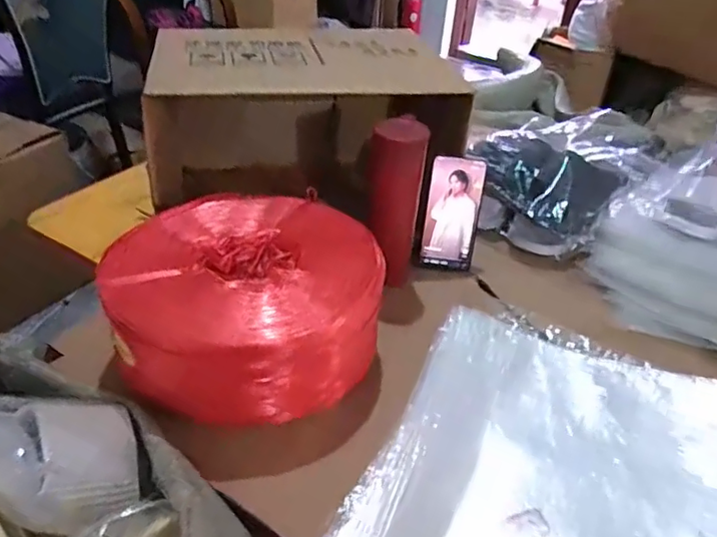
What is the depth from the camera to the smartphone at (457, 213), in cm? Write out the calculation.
Opposite edges: (461, 157), (442, 267)
Real size parallel to the image plane ≈ 15.4 cm
Size in the image = √((461 - 442)² + (267 - 157)²) = 112 px
Focal length ≈ 560 px
Distance = focal length × real size / size in the image = 560 × 15.4 / 112 = 77.0 cm
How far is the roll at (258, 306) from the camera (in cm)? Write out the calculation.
Opposite edges: (96, 284), (384, 284)
Real size parallel to the image plane ≈ 32.2 cm
Size in the image = 384 - 96 = 288 px
Distance = focal length × real size / size in the image = 560 × 32.2 / 288 = 62.6 cm
